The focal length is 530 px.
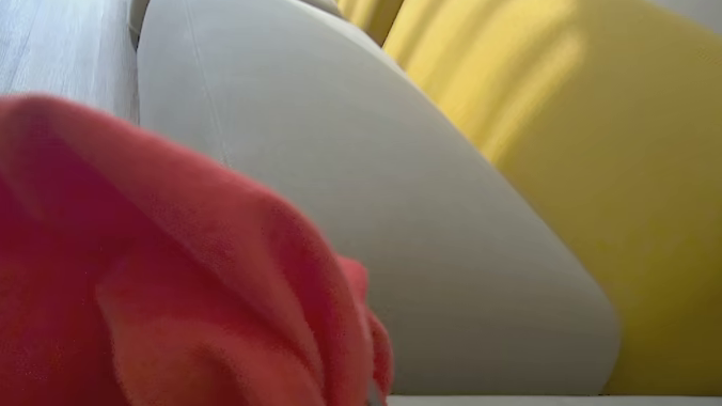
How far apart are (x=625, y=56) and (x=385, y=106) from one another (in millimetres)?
358

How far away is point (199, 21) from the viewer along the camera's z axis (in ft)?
3.087

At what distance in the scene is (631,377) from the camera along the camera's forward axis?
2.360ft

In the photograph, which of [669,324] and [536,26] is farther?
[536,26]

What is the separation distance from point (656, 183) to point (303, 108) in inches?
18.81

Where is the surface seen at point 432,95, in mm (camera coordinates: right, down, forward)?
(151, -232, 1210)

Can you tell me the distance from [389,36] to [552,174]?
0.747 m

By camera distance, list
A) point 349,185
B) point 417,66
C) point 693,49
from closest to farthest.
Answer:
point 349,185 → point 693,49 → point 417,66

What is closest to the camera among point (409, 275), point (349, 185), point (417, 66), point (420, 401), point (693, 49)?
point (420, 401)

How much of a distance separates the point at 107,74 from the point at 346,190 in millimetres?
1088

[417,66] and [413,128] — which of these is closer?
[413,128]

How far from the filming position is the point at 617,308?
0.726 metres

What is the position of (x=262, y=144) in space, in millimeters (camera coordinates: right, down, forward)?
(-116, -67, 617)

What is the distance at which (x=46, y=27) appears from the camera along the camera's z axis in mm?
1465

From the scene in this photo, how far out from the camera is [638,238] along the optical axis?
2.429 feet

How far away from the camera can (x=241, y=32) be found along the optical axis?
0.916 meters

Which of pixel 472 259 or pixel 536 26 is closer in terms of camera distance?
pixel 472 259

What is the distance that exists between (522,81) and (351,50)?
0.329m

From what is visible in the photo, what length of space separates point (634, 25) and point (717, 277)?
41.0 centimetres

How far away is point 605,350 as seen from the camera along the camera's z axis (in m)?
0.658

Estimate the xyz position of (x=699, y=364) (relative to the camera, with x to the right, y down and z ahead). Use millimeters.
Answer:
(417, 202, 688)

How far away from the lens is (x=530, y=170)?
2.996ft

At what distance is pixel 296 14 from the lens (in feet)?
3.776
